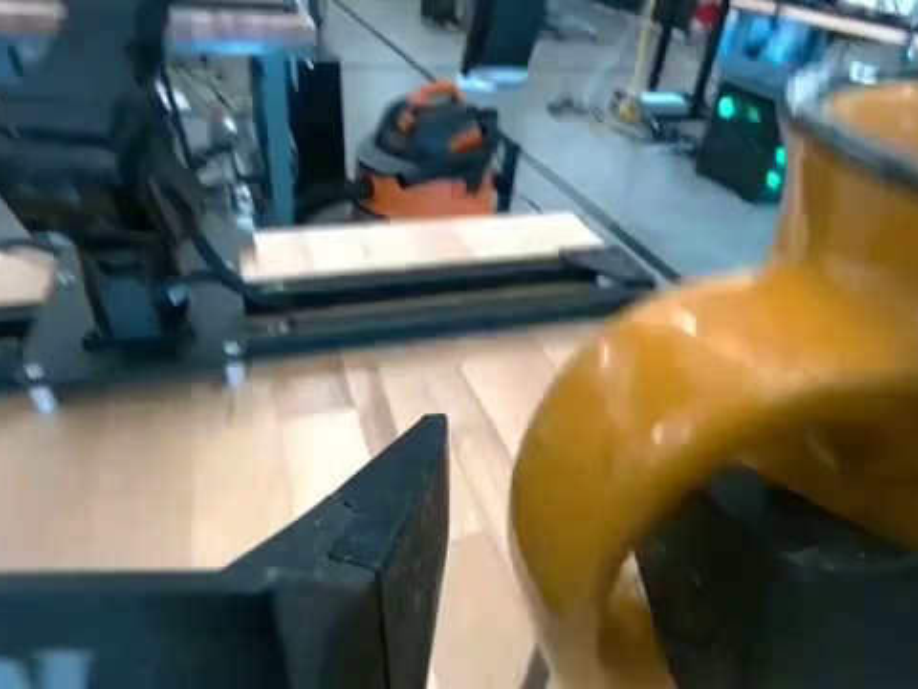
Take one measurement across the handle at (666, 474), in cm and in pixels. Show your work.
Actual size ≈ 5.8 cm
Edges: (531, 608), (857, 287)
Size in pixels = √((857 − 531)² + (608 − 287)²) = 458 px
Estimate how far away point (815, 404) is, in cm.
6.7
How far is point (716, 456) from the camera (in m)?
0.069
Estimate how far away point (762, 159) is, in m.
3.001
